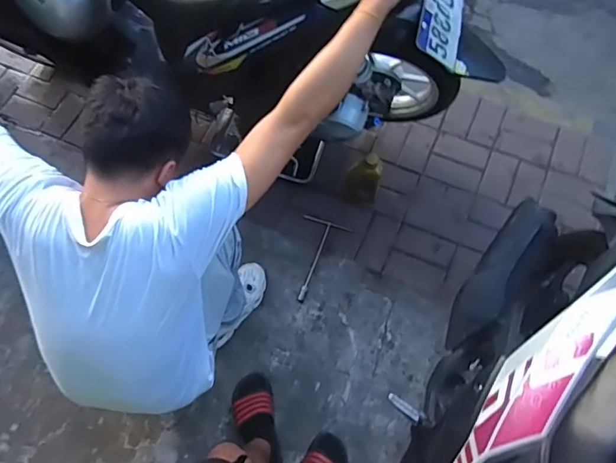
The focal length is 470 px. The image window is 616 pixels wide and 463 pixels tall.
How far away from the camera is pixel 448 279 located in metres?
1.557

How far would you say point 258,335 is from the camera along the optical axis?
144.5 centimetres

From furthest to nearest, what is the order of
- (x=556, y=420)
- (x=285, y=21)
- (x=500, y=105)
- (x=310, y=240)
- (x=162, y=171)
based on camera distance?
(x=500, y=105)
(x=310, y=240)
(x=285, y=21)
(x=162, y=171)
(x=556, y=420)

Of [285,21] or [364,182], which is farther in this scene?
[364,182]

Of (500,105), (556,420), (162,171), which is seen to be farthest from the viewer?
(500,105)

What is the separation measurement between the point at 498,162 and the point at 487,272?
68.1cm

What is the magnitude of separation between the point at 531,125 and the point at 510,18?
514 millimetres

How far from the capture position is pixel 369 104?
54.83 inches

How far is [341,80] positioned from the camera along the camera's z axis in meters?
0.854

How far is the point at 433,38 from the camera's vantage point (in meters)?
1.096

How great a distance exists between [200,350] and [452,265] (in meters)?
0.902

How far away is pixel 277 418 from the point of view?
133.4 cm

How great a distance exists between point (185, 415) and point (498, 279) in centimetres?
91.2

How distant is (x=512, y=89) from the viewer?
1.836 meters

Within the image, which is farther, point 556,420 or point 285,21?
point 285,21

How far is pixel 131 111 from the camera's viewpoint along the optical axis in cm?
80.8

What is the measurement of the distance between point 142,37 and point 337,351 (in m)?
1.271

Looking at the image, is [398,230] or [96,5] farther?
[398,230]

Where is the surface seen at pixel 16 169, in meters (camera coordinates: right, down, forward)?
(-0.517, -0.111, 0.837)

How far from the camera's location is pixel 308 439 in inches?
51.39

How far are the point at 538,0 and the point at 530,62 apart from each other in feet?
0.916

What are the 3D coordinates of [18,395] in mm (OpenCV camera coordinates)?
(-842, 476, 1370)

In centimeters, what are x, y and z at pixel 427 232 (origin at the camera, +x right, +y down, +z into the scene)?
(40.6, 0.5, 160.2)
